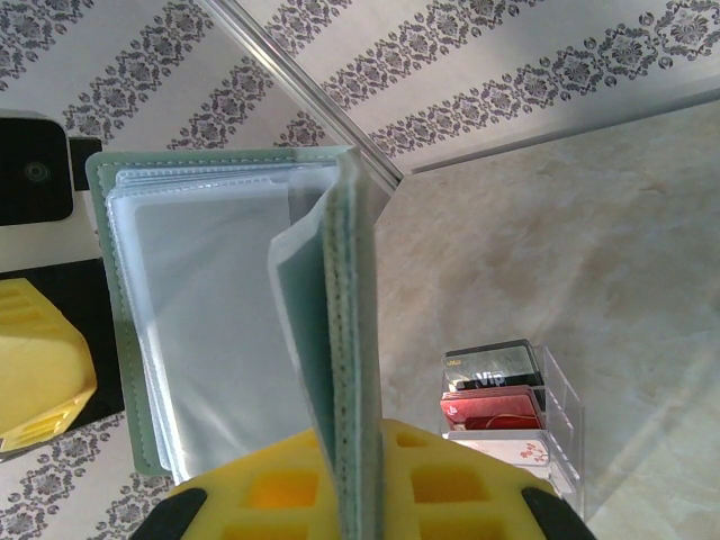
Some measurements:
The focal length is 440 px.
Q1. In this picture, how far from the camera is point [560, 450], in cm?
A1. about 32.7 centimetres

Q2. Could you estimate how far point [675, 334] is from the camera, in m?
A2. about 0.349 metres

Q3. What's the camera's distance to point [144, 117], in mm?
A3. about 713 millimetres

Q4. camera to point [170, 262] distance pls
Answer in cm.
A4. about 12.8 centimetres

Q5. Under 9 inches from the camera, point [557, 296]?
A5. no

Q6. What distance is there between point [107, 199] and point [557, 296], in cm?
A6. about 43.3 centimetres

